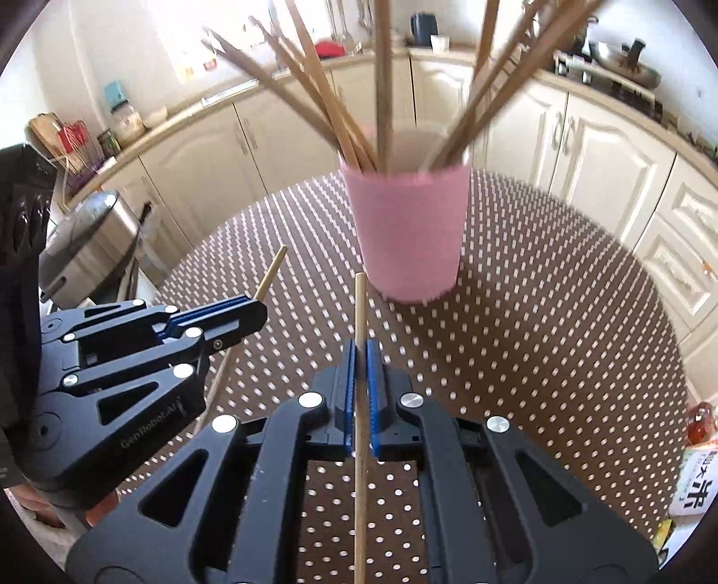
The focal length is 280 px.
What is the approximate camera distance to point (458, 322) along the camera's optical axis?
0.639ft

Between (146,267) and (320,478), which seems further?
(146,267)

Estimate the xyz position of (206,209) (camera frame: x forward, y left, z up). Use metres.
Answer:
(1.033, 0.659, 0.295)

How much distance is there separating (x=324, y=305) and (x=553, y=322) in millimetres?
187

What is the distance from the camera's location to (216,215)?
1081 mm

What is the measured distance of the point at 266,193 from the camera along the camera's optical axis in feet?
3.794

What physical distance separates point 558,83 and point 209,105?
1221mm

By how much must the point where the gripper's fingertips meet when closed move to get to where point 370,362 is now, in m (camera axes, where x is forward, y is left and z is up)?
(-0.028, -0.003, 0.005)

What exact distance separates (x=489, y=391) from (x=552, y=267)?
133 millimetres

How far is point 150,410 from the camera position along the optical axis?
2.33 inches

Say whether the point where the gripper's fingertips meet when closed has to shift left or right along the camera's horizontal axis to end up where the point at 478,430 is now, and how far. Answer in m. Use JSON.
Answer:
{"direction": "right", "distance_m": 0.035}

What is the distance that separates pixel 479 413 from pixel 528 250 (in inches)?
6.26

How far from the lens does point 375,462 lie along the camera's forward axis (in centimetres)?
14.2

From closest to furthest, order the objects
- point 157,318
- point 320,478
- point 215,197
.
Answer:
point 157,318 < point 320,478 < point 215,197

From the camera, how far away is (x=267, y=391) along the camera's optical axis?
0.594 feet

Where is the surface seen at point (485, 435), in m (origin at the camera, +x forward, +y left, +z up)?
(0.062, -0.035, -0.044)

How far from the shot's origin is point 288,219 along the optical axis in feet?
1.007

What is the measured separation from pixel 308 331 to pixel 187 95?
1.598 m

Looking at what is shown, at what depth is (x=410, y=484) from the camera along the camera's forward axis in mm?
129

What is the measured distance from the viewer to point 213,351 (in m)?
0.112

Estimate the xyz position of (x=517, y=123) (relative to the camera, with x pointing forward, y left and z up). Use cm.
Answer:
(80.7, -59.8, 58.7)

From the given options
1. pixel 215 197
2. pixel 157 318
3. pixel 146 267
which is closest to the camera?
pixel 157 318

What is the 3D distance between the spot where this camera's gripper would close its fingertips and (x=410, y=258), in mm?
71

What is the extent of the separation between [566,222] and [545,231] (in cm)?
4.1

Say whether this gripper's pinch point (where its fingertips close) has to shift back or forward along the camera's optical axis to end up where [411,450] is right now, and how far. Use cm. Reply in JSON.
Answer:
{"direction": "back", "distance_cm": 6.3}

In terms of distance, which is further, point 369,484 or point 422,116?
point 422,116

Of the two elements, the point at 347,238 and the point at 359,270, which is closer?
the point at 359,270
